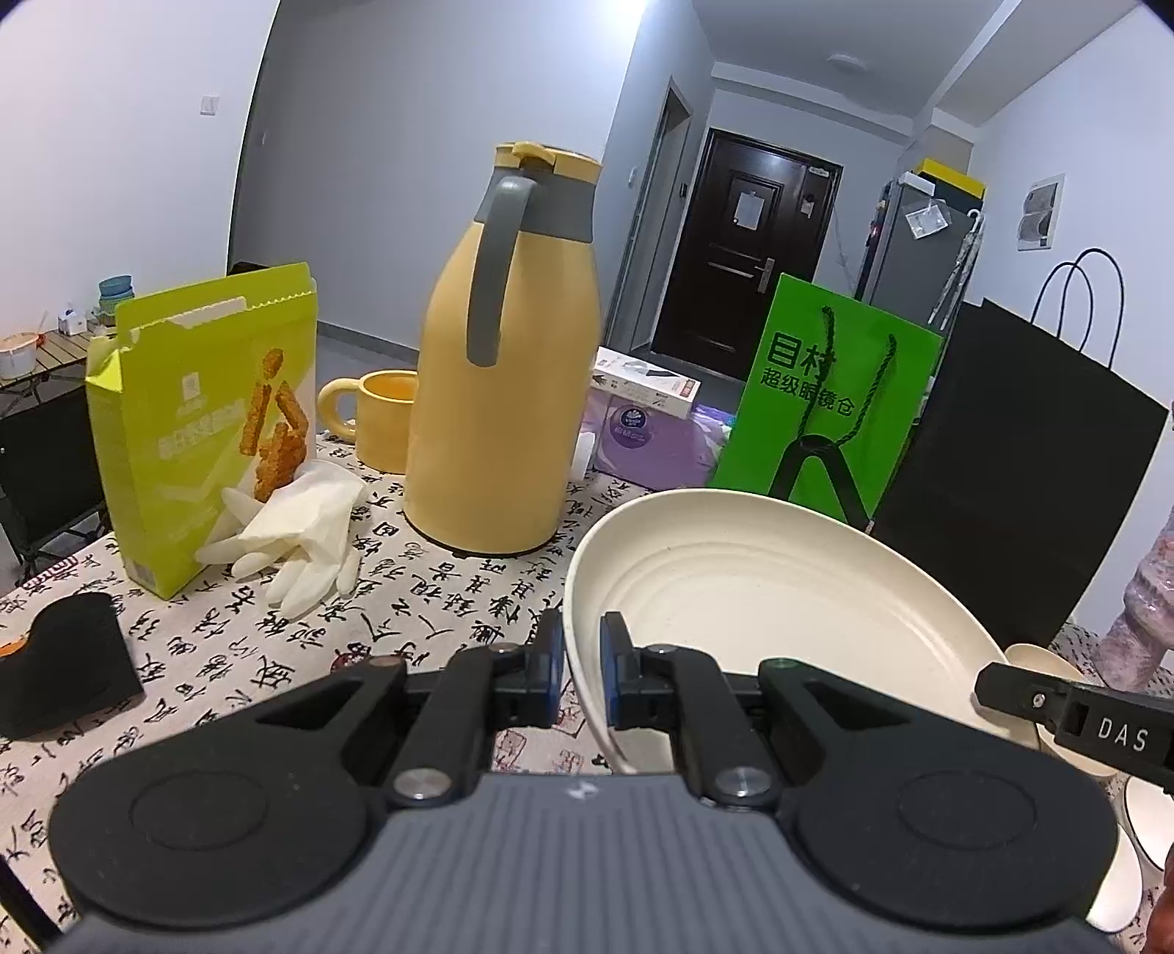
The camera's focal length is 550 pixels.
Would you mind estimating how wide the yellow thermos jug is? Answer in inches. Digits only.
5.2

Which is nearer to the camera, would you say: the green snack box or the large cream plate?
large cream plate

Which sits closer to the camera, the yellow thermos jug or the yellow mug, in this frame?
yellow thermos jug

